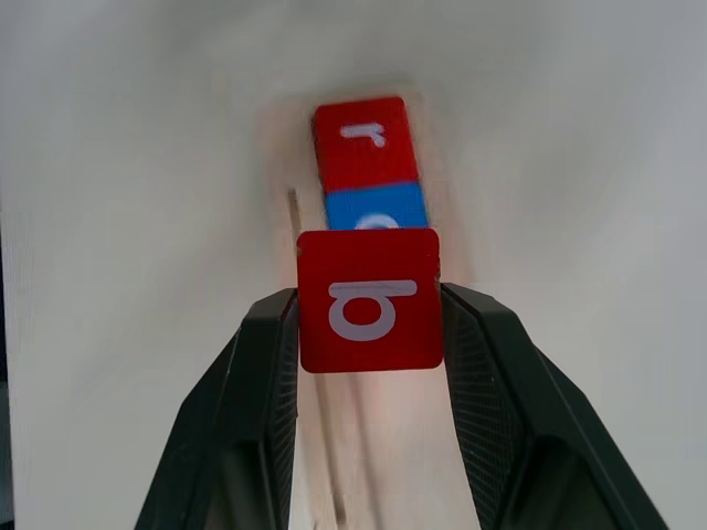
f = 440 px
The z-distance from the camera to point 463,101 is 6.8in.
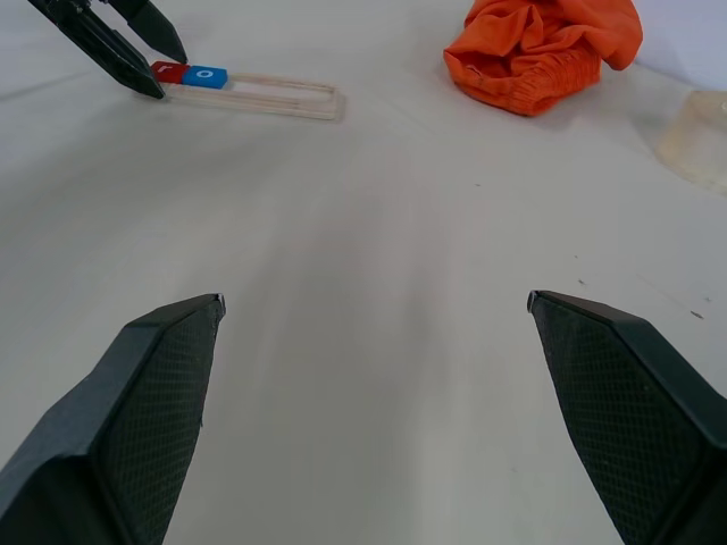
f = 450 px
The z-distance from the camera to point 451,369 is 8.8in.
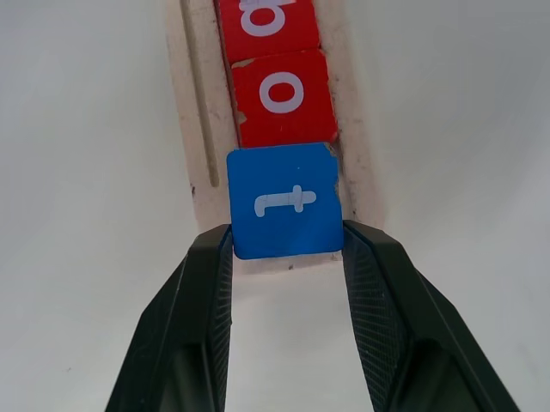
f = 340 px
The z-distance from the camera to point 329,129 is 4.3in.
